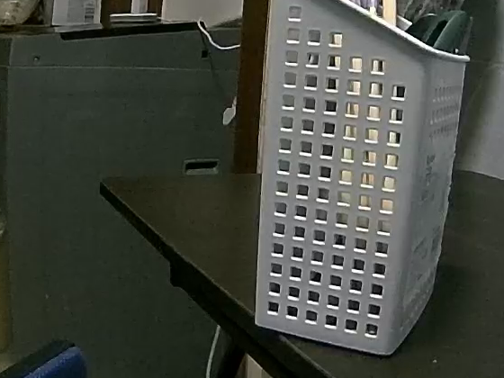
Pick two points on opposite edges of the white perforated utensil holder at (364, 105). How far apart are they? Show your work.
Actual span ≈ 15.2 cm
Edge pixels: (346, 347), (369, 15)
Apparent span = √((369 − 346)² + (347 − 15)²) = 333 px
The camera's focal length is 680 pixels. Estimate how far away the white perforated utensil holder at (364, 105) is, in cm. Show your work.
Depth = focal length × actual span ÷ apparent span = 680 × 15.2 ÷ 333 = 31.0 cm
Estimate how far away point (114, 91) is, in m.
1.241
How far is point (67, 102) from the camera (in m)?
1.191
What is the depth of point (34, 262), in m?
1.235
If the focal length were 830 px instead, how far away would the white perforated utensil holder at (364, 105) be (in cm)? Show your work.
Depth = focal length × actual span ÷ apparent span = 830 × 15.2 ÷ 333 = 37.9 cm
